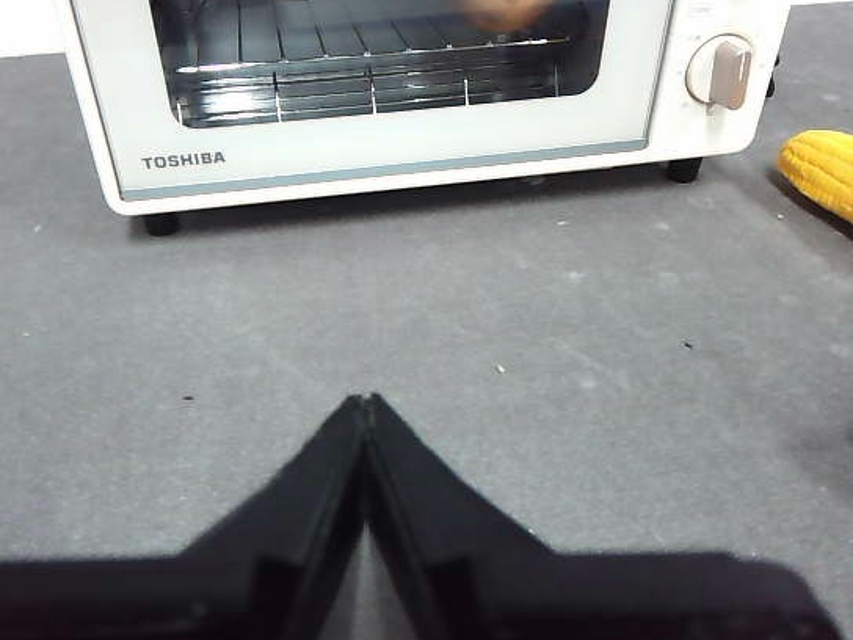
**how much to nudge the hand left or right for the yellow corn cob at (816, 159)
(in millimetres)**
Right: 252 millimetres

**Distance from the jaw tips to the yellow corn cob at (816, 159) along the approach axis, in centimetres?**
Around 29.2 centimetres

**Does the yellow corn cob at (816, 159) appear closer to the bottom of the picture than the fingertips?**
No

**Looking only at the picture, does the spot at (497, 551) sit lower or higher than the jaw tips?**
Lower

